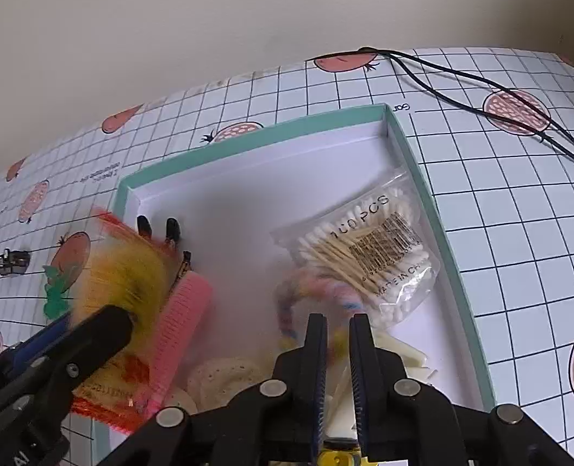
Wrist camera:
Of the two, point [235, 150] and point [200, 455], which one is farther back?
point [235, 150]
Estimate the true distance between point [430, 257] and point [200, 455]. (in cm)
approx. 13.2 cm
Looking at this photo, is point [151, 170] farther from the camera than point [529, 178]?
yes
